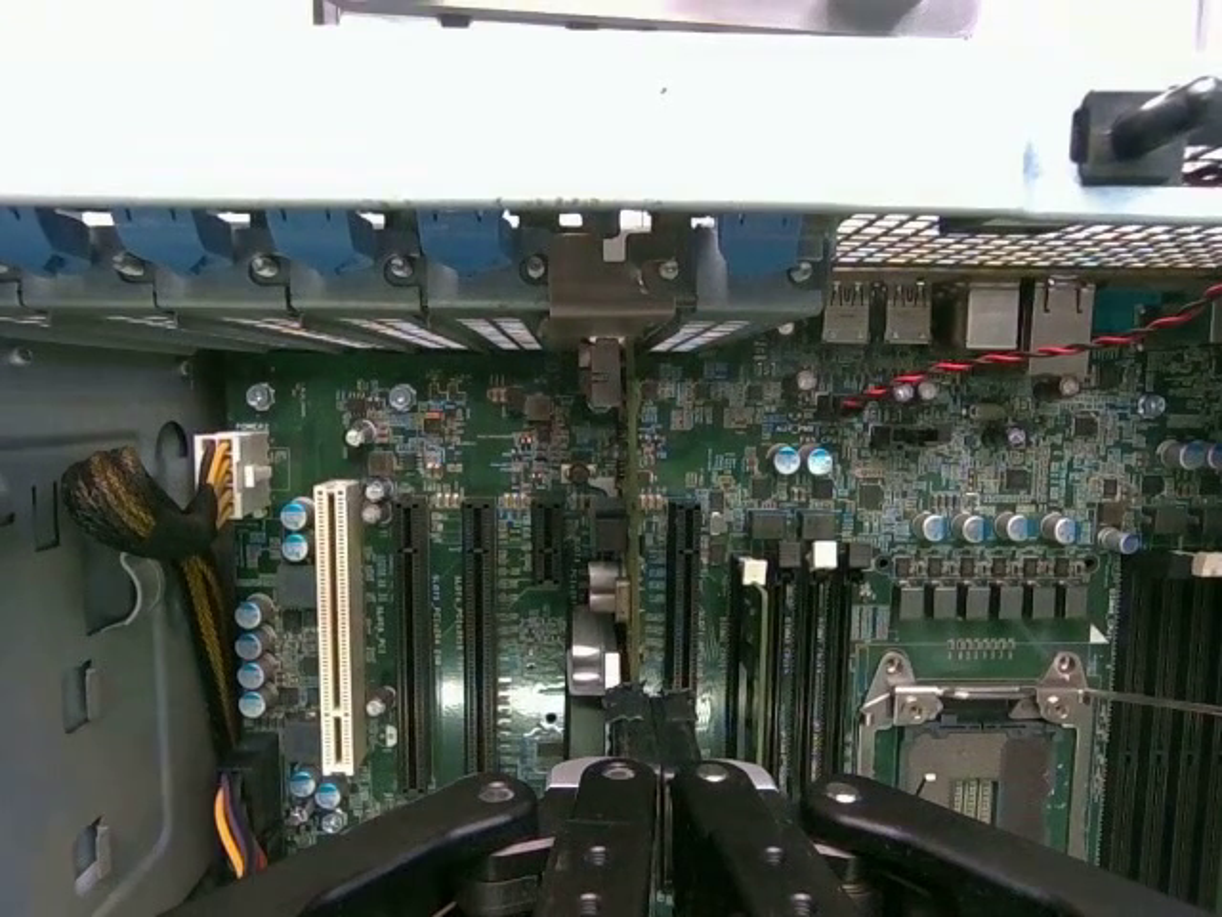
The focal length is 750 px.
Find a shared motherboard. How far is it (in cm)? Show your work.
Pixel: (875, 587)
Opposite edges: (238, 572), (1123, 587)
Apparent size = √((1123 − 238)² + (587 − 572)²) = 885 px
True size ≈ 27.6 cm
Depth = focal length × true size ÷ apparent size = 750 × 27.6 ÷ 885 = 23.4 cm
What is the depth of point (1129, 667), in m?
0.234
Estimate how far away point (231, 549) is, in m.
0.223
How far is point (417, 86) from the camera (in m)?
0.072
